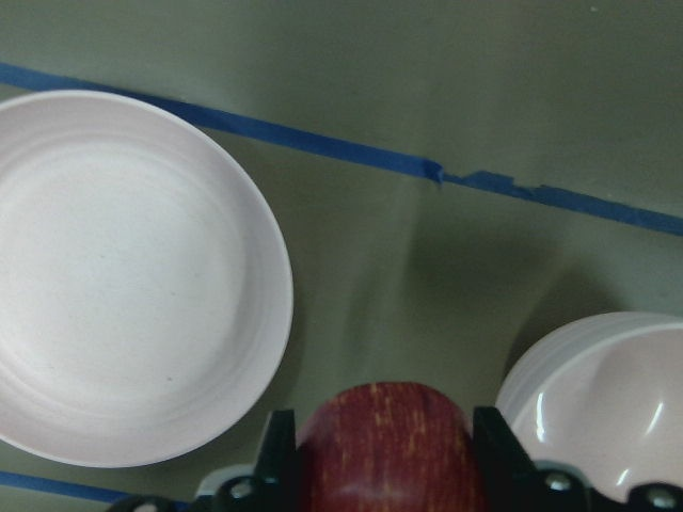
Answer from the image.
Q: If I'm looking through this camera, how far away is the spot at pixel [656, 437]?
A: ~29.0 cm
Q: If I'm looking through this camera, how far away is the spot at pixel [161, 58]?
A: ~24.8 cm
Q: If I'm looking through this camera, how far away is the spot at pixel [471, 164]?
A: ~26.6 cm
